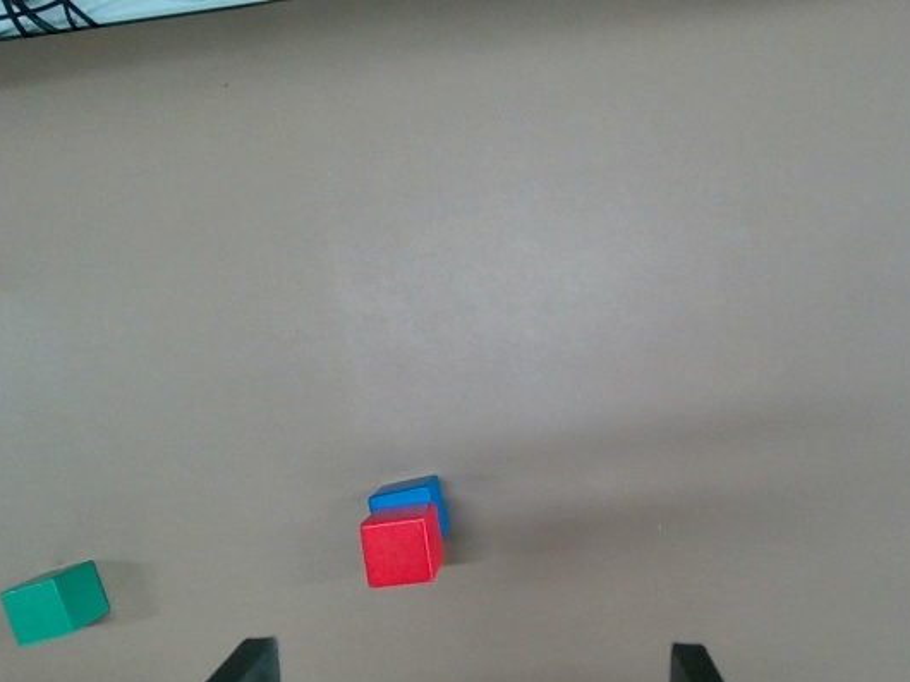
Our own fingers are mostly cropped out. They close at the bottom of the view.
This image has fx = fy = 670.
what's the side-to-side gap from the fingers to the blue block @ <419, 490>
A. 0.07 m to the left
B. 0.07 m to the right
A
How much reach is still needed along the approach axis to get level with the blue block @ <419, 490>?
A. 0.12 m
B. 0.36 m
C. 0.21 m
D. 0.07 m
B
Is the red block @ <404, 545> to your left, gripper-wise?
A. No
B. Yes
B
How much further along its pointing direction must the tool tip go to reach the level of the red block @ <404, 545>?
A. 0.31 m
B. 0.19 m
C. 0.12 m
D. 0.07 m
A
